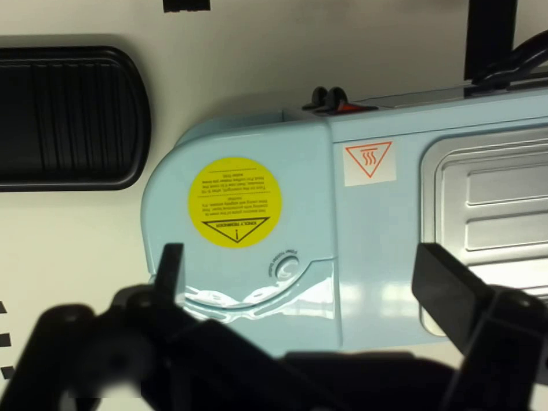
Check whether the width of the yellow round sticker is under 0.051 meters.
no

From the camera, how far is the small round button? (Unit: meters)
0.305 meters

